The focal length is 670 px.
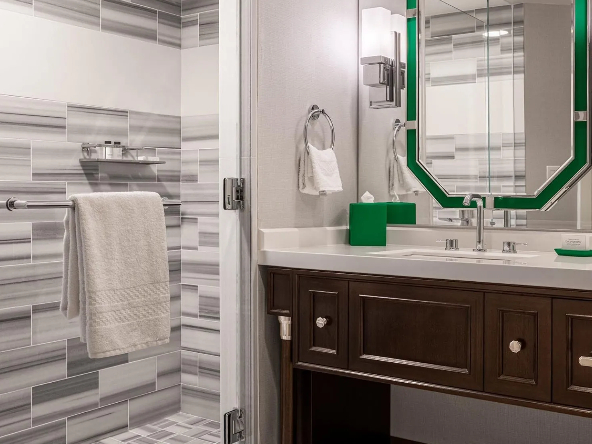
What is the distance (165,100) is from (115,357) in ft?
2.62

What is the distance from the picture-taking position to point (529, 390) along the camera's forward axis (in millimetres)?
1689

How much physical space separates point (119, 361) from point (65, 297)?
27cm

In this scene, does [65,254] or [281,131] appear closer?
[65,254]

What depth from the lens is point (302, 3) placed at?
7.92 feet

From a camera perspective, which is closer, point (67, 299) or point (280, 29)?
point (67, 299)

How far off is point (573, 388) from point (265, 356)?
1.04 meters

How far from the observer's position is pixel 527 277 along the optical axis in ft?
5.49

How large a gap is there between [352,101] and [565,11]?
0.86m

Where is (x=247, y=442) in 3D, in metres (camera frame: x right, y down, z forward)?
(-0.16, 0.74, 2.26)

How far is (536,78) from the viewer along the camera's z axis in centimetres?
231

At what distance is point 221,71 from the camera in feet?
7.32

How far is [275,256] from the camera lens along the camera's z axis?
2210 mm

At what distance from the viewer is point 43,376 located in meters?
1.99

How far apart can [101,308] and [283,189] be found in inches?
29.0

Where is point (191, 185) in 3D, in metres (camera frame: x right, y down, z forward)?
(-0.33, -0.12, 2.20)

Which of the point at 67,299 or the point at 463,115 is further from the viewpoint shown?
the point at 463,115

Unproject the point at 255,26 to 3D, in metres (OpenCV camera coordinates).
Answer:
(-0.13, -0.65, 2.24)

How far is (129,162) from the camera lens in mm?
2027

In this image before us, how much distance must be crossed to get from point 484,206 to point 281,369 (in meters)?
0.94

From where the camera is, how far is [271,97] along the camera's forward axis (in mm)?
2298
